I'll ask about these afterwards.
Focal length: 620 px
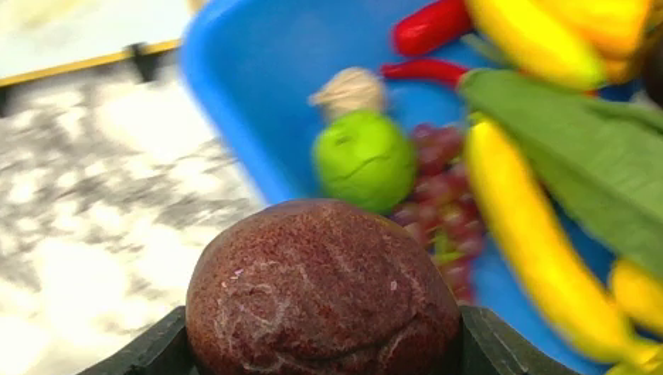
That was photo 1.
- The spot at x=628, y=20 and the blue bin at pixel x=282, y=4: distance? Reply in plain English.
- About 210 mm apart.
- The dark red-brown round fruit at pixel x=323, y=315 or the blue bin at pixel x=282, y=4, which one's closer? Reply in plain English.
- The dark red-brown round fruit, it seems.
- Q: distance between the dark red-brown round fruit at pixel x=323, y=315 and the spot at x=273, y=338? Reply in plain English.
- ~11 mm
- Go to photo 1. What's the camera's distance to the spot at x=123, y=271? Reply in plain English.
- Looks like 471 mm.
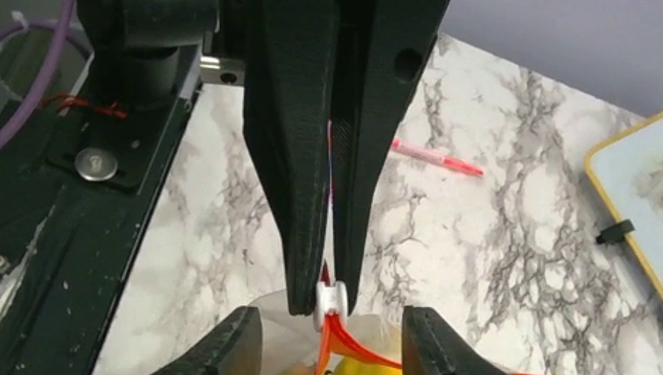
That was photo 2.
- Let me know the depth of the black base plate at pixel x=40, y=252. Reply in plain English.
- Maybe 422 mm.
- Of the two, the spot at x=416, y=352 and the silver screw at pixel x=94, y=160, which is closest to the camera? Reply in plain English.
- It looks like the spot at x=416, y=352 is nearer.
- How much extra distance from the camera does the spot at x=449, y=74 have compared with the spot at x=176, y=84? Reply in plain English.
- Around 159 mm, I think.
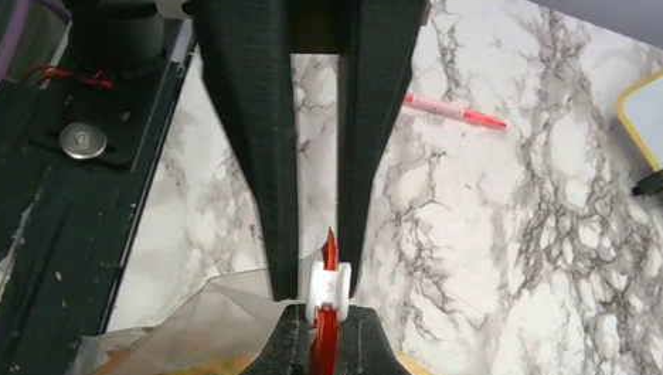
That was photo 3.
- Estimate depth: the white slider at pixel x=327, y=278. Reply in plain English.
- The white slider at pixel x=327, y=278 sits about 141 mm away.
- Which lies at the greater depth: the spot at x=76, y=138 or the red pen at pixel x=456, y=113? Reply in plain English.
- The red pen at pixel x=456, y=113 is the farther one.
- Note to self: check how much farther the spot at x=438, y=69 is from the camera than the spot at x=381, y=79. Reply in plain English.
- Close to 442 mm.
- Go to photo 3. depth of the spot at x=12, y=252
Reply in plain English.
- Approximately 378 mm.
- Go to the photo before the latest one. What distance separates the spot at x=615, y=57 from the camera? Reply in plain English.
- About 761 mm from the camera.
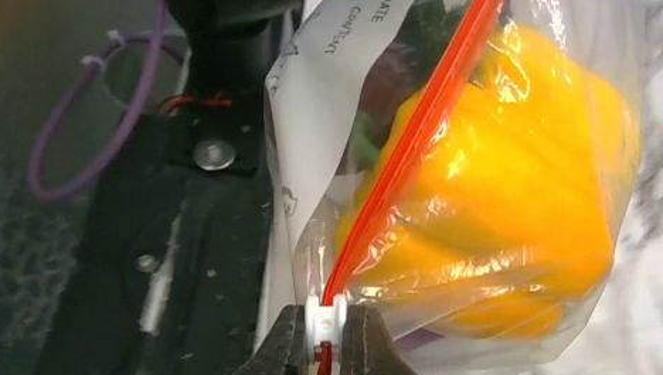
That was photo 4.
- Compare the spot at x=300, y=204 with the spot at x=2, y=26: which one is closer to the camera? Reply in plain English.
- That would be the spot at x=300, y=204.
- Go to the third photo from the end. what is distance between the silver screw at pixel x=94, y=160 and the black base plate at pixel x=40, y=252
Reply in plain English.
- Somewhere around 83 mm.
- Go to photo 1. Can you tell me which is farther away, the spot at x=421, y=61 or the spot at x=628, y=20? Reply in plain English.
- The spot at x=421, y=61 is more distant.
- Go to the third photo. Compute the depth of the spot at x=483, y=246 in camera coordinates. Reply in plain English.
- Close to 482 mm.
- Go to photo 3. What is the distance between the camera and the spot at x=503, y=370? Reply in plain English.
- Roughly 428 mm from the viewpoint.
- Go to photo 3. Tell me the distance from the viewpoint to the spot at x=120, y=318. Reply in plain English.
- I'd say 377 mm.
